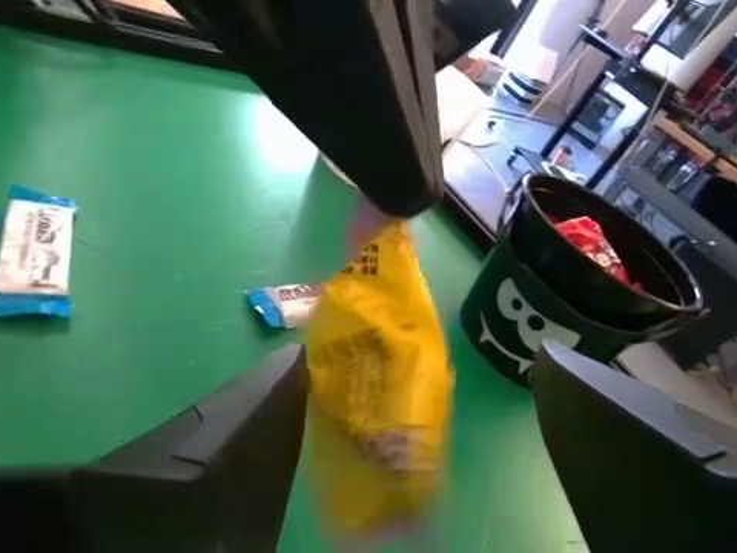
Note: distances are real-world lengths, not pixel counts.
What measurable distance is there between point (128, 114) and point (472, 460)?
37.1 centimetres

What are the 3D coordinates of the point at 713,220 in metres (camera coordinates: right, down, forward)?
(1.963, -0.319, 2.770)

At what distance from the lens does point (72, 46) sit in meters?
0.45

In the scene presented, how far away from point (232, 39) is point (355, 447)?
0.09m

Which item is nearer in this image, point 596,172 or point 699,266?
point 699,266

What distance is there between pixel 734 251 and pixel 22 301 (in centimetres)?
301.4

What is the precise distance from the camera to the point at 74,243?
28.5 centimetres

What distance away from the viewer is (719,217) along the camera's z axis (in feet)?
9.06

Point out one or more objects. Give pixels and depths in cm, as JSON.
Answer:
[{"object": "yellow packet", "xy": [375, 366], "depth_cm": 10.2}]

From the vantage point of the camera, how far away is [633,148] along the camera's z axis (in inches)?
121.24

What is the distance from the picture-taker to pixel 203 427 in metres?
0.07

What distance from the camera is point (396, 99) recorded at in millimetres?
93

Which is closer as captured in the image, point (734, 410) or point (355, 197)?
point (355, 197)

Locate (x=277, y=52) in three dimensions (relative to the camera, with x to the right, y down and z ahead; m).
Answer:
(-0.018, -0.045, 0.100)

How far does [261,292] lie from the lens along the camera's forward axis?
1.031ft

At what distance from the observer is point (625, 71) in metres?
3.10

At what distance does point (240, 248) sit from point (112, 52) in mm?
278
